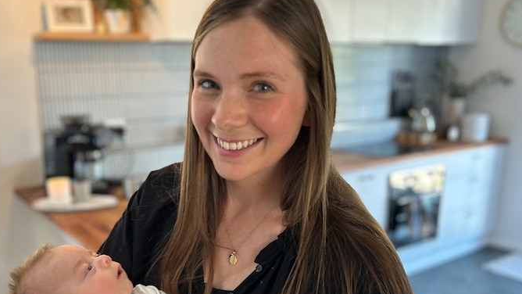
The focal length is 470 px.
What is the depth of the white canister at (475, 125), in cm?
390.6
